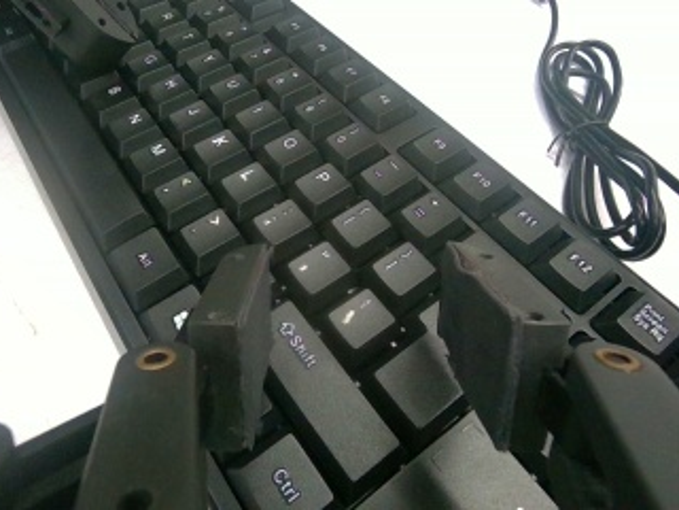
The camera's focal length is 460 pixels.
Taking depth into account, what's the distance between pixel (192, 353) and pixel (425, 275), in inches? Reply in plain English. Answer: A string stretched from pixel (192, 353) to pixel (425, 275) would measure 3.0 in.
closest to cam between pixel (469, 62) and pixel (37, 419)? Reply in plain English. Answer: Of pixel (469, 62) and pixel (37, 419), nearest the camera position is pixel (37, 419).
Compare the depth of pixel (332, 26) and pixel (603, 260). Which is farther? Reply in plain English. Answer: When pixel (332, 26) and pixel (603, 260) are compared by camera distance, the farther is pixel (332, 26).
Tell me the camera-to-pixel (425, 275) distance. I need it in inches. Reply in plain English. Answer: From the lens, pixel (425, 275) is about 5.0 in away.
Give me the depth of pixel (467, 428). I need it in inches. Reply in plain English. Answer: The z-distance from the camera to pixel (467, 428) is 4.4 in.
